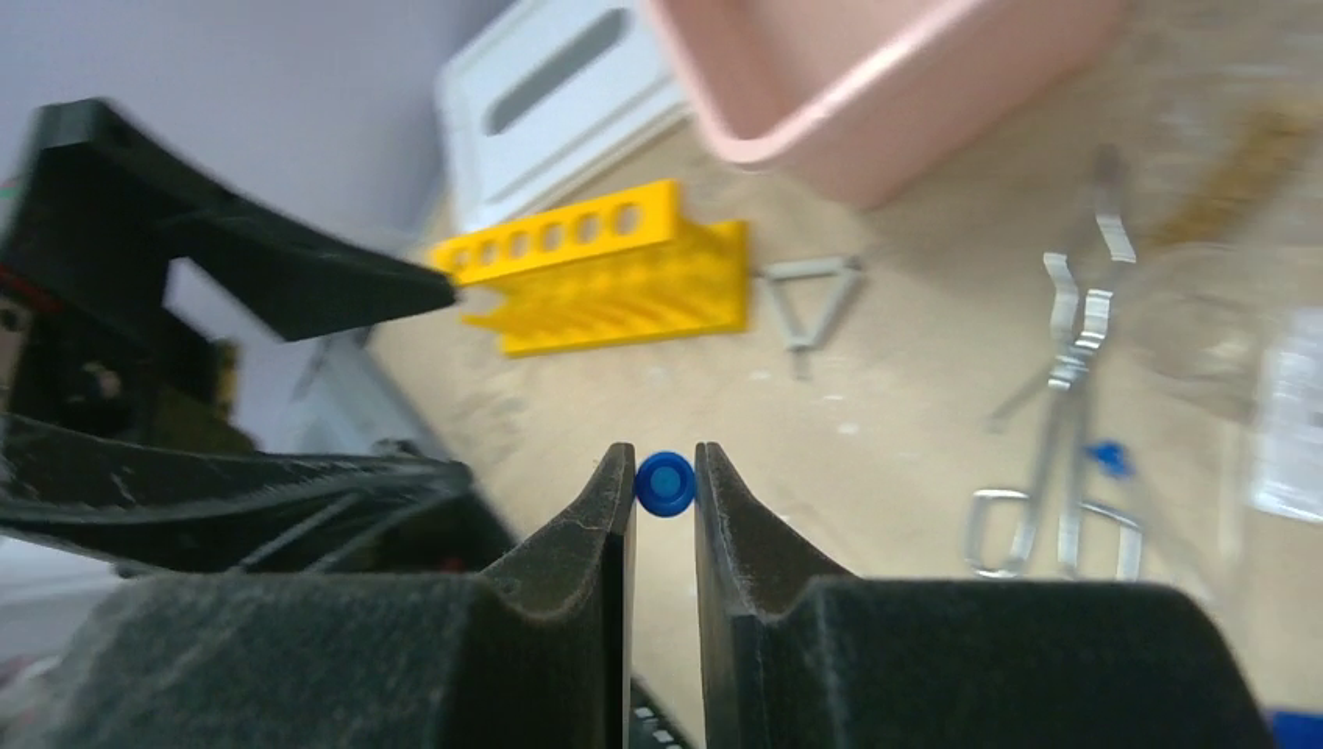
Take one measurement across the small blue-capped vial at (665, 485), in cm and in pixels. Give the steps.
True size ≈ 1.3 cm
Edge pixels: (665, 451), (665, 517)
Size in the image = 517 − 451 = 66 px
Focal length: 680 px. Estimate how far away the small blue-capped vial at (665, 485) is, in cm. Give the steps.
Depth = focal length × true size / size in the image = 680 × 1.3 / 66 = 13.4 cm
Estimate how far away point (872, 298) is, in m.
0.42
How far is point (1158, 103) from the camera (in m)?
0.35
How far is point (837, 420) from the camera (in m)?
0.42
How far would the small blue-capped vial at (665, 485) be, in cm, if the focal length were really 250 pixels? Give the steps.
Depth = focal length × true size / size in the image = 250 × 1.3 / 66 = 4.9 cm
